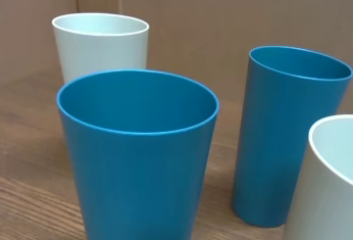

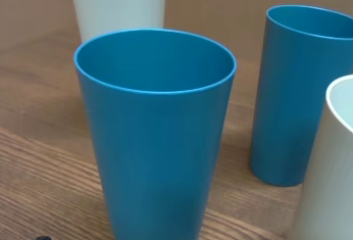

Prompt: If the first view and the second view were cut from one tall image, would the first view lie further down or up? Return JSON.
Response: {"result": "up"}

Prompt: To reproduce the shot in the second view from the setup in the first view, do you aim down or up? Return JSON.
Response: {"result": "down"}

